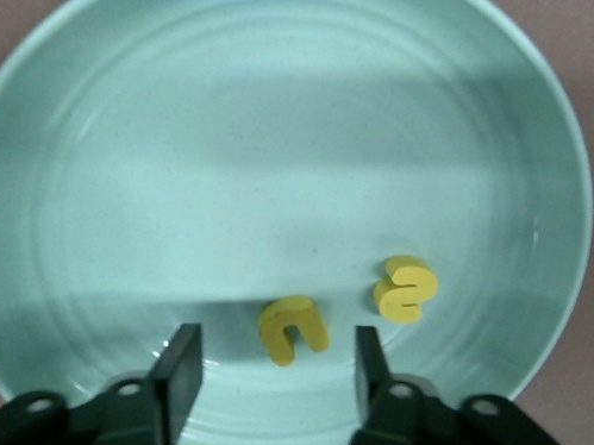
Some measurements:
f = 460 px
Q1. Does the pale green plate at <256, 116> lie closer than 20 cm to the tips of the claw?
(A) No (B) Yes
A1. (B) Yes

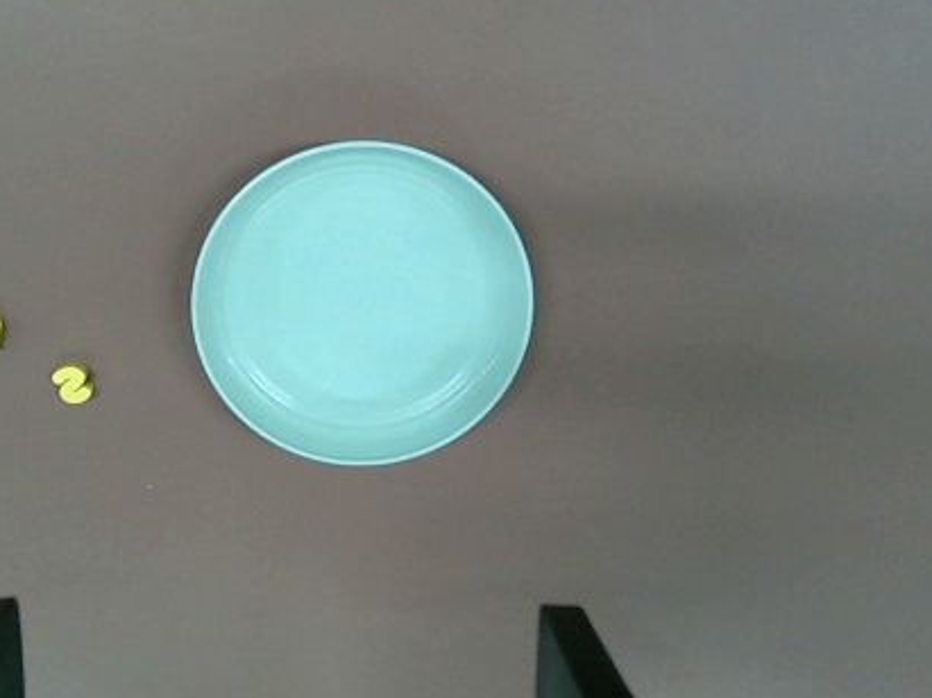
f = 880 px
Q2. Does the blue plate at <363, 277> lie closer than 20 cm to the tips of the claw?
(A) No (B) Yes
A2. (A) No

